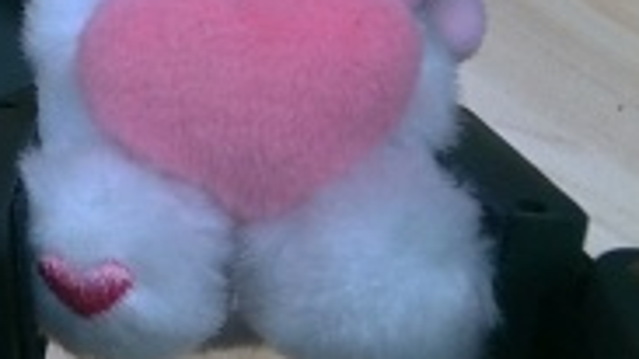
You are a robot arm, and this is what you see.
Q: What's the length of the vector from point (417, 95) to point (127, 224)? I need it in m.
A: 0.027 meters
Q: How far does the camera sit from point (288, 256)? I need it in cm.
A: 6.5 centimeters
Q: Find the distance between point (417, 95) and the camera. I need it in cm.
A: 6.8 centimeters
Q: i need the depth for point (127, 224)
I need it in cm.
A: 6.2 centimeters
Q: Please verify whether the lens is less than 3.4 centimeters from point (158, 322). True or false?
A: False
